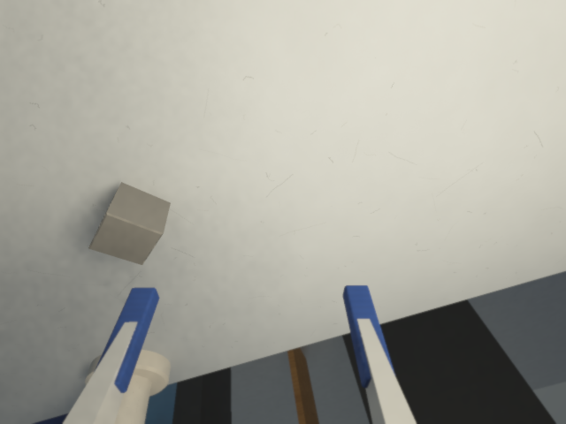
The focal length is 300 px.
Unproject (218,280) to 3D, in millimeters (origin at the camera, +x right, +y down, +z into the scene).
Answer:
(-62, 66, 290)

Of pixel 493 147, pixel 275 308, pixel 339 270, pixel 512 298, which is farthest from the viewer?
pixel 512 298

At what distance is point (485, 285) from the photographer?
36.7 centimetres

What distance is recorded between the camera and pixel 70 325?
0.988ft

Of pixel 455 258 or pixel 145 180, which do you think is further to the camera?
pixel 455 258

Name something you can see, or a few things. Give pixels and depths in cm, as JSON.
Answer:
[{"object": "block", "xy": [131, 224], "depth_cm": 19.1}]

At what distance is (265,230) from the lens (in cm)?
25.8

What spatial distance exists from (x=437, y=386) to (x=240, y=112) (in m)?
1.63

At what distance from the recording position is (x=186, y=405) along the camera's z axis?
150.2cm

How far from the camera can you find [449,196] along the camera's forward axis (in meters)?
0.26

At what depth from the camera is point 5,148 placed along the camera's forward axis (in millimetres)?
185

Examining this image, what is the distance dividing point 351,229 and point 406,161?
7.5cm

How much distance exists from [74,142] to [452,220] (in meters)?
0.31

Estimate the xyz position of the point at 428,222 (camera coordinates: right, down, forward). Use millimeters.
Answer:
(135, 9, 281)

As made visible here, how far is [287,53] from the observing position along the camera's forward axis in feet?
0.57

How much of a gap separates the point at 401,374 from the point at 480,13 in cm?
161.7

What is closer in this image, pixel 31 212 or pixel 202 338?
pixel 31 212

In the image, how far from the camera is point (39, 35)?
15.2cm
